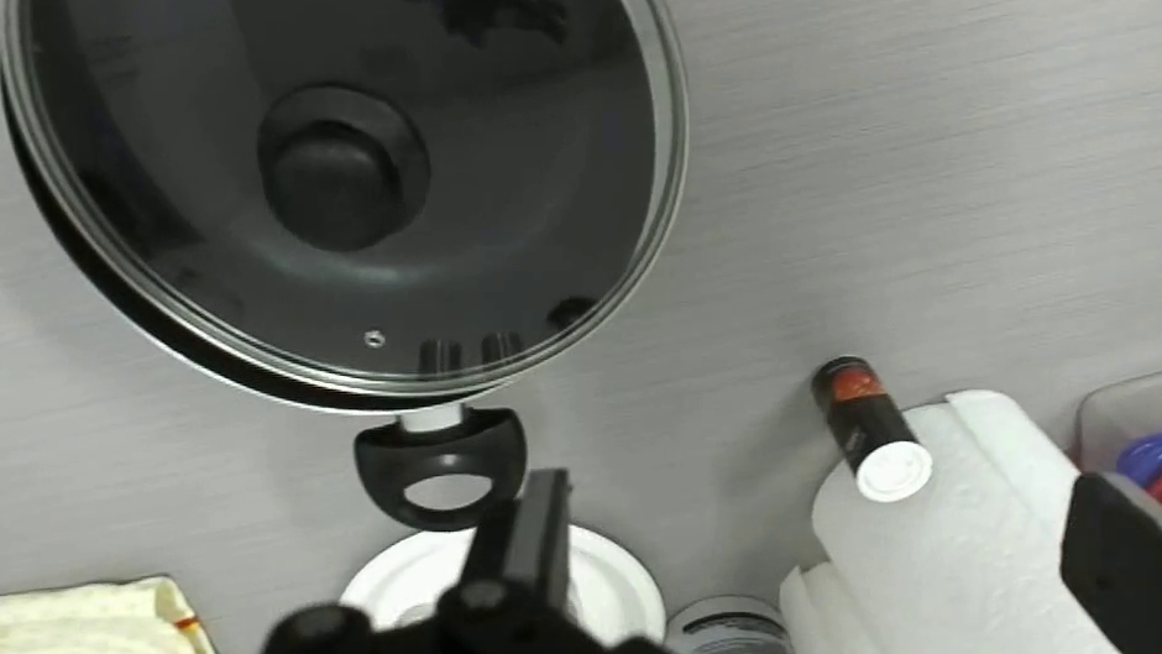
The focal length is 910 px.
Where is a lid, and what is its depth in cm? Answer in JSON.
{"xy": [517, 225], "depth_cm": 44.8}
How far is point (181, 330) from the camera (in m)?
0.40
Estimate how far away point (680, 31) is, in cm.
43.9
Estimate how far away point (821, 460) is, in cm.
59.5
